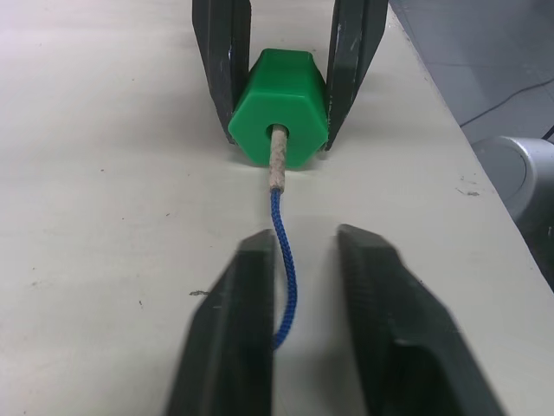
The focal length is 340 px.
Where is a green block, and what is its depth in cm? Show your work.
Pixel: (283, 93)
Opposite edges: (238, 104), (324, 111)
Size in the image = √((324 − 238)² + (111 − 104)²) = 86 px
True size ≈ 2.6 cm
Distance = focal length × true size / size in the image = 340 × 2.6 / 86 = 10.3 cm
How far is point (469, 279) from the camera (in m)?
0.100
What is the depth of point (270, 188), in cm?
10.5
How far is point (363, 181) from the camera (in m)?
0.118
